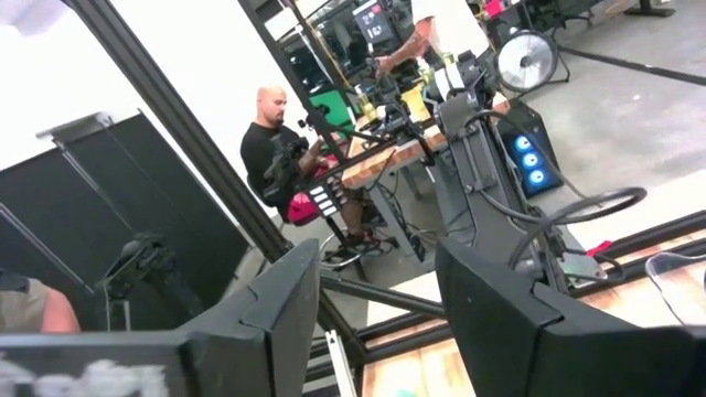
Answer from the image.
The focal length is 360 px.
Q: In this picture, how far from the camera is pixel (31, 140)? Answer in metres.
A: 2.60 metres
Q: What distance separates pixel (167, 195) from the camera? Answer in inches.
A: 126 inches
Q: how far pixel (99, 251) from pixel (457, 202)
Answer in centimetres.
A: 240 centimetres
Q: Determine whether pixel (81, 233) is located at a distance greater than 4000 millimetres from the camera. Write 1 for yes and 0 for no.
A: 0
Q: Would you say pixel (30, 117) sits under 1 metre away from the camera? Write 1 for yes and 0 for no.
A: 0
